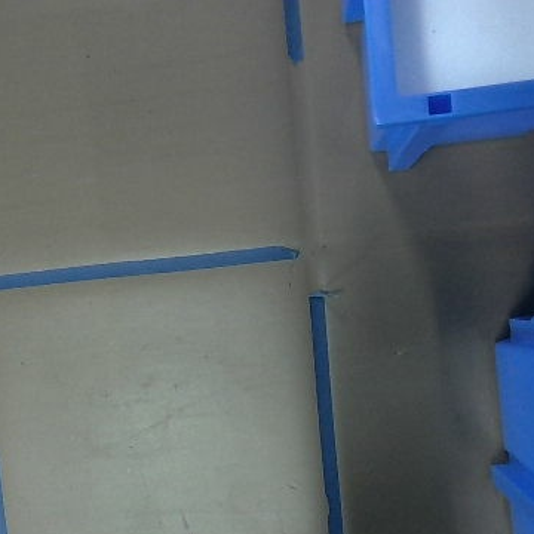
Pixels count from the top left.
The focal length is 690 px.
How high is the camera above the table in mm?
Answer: 466
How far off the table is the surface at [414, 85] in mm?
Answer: 19
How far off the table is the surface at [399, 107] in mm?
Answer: 138
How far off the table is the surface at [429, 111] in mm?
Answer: 137
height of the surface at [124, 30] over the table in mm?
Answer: 0
